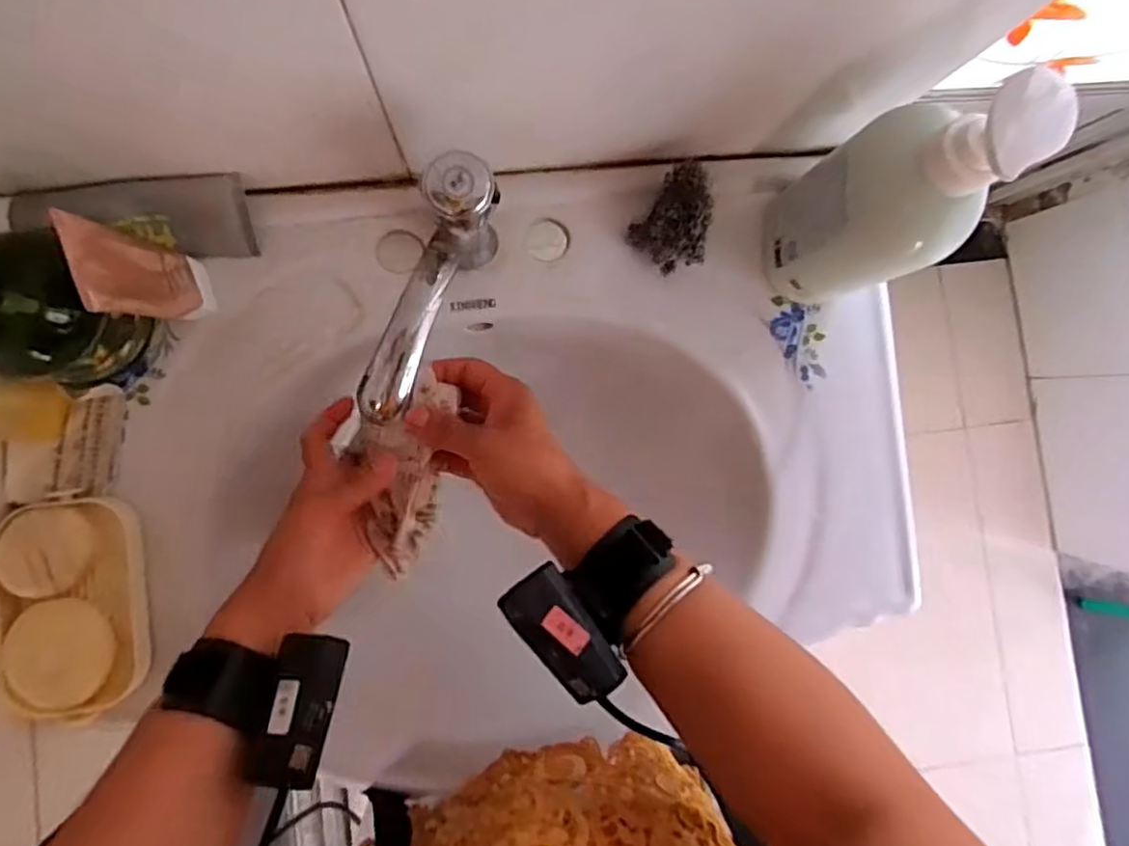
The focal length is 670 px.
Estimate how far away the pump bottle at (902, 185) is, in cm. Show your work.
Edge pixels: (773, 292), (1061, 74)
Actual size ≈ 21.5 cm
Size in the image = √((1061 − 773)² + (292 − 74)²) = 361 px
Depth = focal length × actual size ÷ size in the image = 670 × 21.5 ÷ 361 = 39.9 cm
